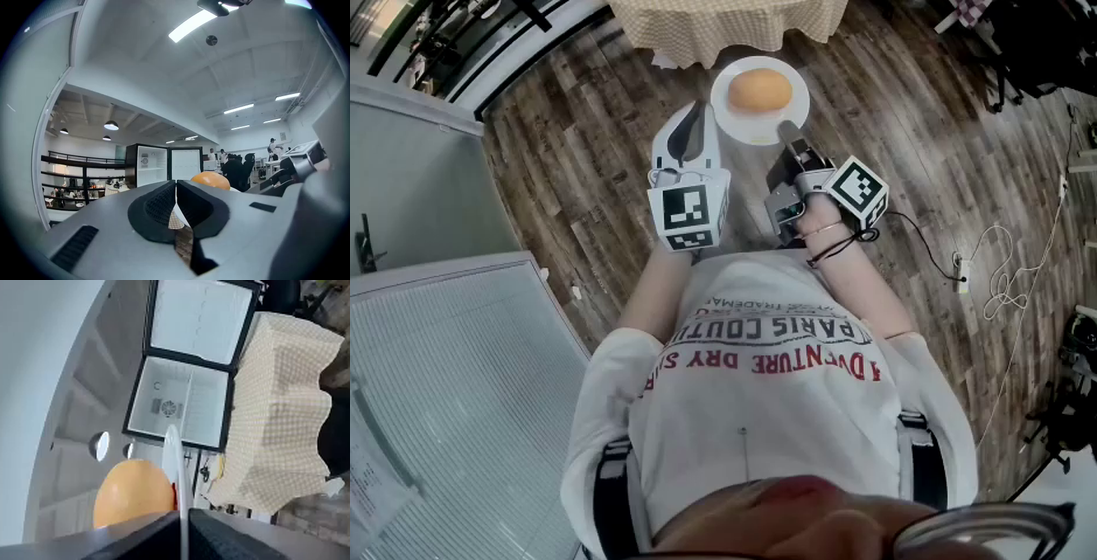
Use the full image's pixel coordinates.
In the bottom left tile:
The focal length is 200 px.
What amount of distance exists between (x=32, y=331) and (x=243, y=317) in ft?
7.32

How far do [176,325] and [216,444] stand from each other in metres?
0.58

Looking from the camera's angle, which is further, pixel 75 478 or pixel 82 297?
pixel 75 478

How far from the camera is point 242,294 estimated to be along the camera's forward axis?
2.313 ft

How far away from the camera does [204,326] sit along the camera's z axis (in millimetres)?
823

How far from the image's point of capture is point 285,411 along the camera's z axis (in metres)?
0.56

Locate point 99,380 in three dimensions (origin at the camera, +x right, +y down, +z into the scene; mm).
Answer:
(-1622, -847, 4094)

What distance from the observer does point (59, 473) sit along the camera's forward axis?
3.52 m

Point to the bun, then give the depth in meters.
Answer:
[133,492], 0.128 meters

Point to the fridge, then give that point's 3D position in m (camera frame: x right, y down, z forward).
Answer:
(192, 357), at (0.083, -0.299, 0.918)

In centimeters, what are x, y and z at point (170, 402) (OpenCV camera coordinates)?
(-2.7, -10.2, 114.1)

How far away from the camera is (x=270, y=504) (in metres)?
0.69

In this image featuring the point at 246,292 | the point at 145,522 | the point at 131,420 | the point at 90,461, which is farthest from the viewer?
the point at 90,461

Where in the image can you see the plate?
[171,460]

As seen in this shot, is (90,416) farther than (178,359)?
Yes

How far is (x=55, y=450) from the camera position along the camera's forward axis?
3334mm

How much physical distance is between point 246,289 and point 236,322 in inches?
5.70

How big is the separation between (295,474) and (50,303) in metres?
2.76

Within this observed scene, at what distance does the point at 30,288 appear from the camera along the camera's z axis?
1.93 meters

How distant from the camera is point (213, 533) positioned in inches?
3.04
